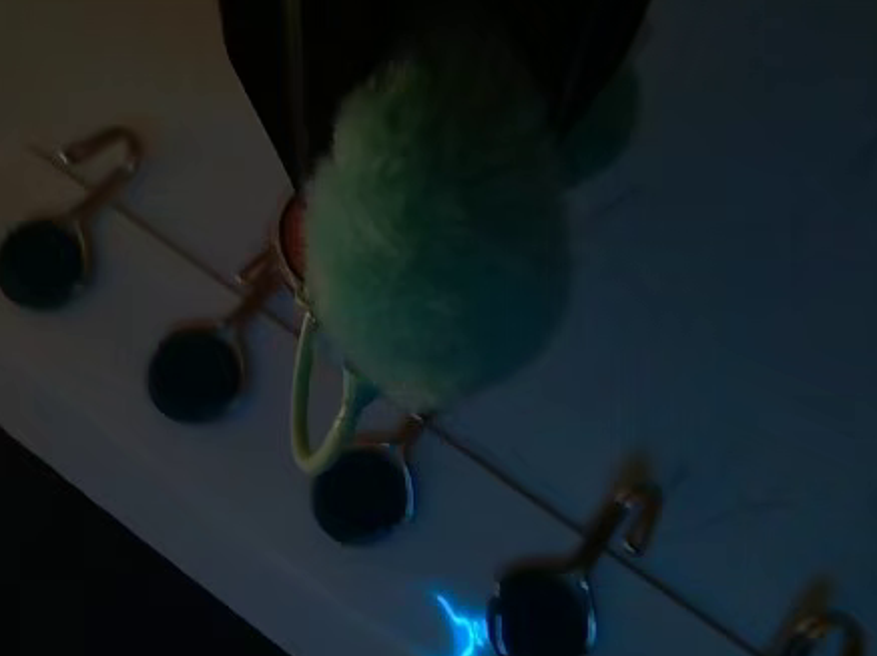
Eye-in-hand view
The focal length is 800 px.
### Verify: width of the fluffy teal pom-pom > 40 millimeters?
No

